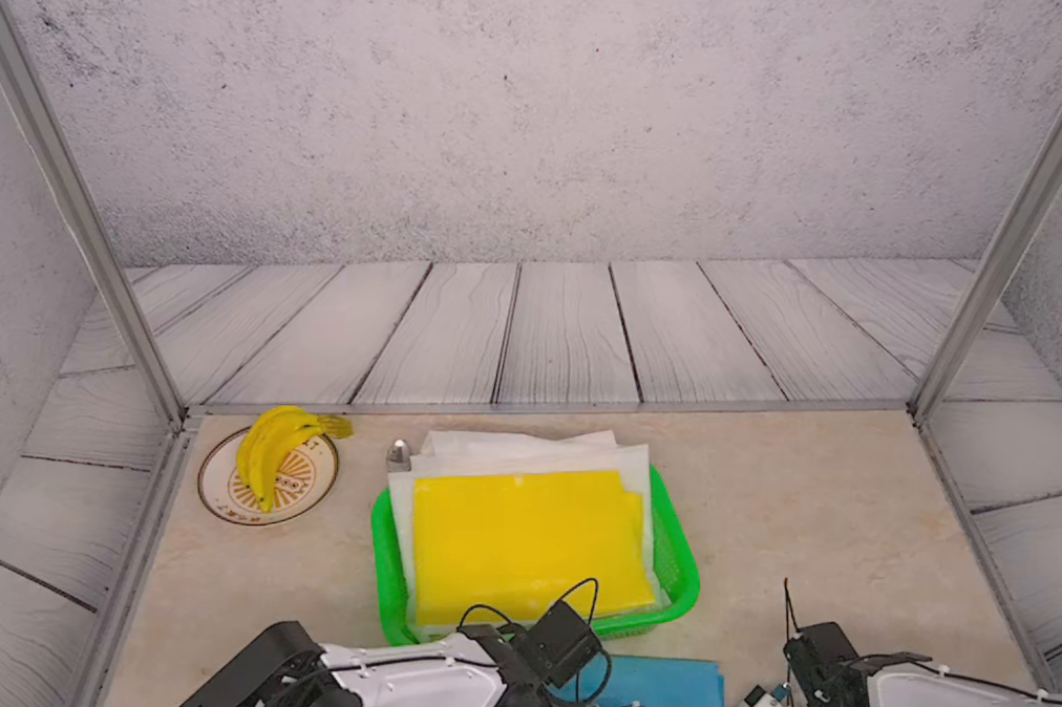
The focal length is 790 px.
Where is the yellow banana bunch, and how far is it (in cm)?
(273, 431), 112.4 cm
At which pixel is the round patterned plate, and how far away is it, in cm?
(306, 476), 114.6 cm
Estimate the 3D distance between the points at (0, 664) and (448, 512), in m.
0.52
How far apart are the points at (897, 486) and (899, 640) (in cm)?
25.3
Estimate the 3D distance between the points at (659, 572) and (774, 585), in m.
0.17
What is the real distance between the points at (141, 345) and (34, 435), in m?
0.27
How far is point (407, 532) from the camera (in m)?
0.97
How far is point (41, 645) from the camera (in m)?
0.93
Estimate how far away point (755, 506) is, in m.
1.12
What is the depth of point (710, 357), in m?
1.21
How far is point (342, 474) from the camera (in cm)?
114.4
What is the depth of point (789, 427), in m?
1.22
